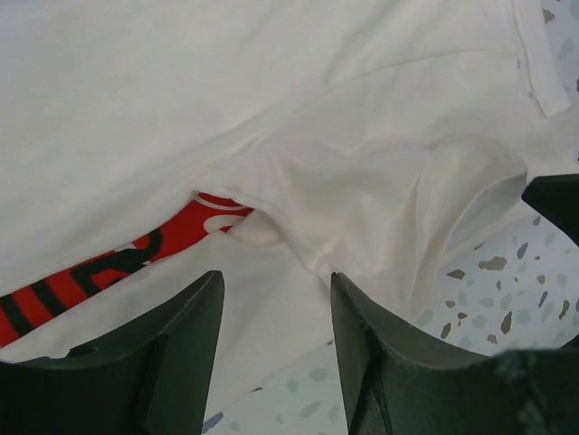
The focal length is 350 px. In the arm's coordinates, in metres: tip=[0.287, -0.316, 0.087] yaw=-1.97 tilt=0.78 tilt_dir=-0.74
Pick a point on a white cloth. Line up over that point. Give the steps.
White cloth: at (381, 126)
Spot straight below the gripper: (243, 246)
Offset right in the picture ≈ 0.096 m
Offset up in the picture ≈ 0.077 m
Picture right, in the arm's axes = (cos(yaw), sin(yaw)) = (cos(-1.97), sin(-1.97)) = (-0.389, -0.921)
Picture up, in the arm's axes = (-sin(yaw), cos(yaw)) = (0.921, -0.389)
Move = offset right × picture right + offset up × picture up = 0.096 × (-0.389, -0.921) + 0.077 × (0.921, -0.389) = (0.034, -0.118) m
Goal = tip + move = (0.287, -0.316) + (0.034, -0.118) = (0.321, -0.434) m
Length of the move = √(0.034² + (-0.118)²) = 0.123 m
Lined up before moving (within 0.02 m)? 0.123 ≥ 0.02, so no
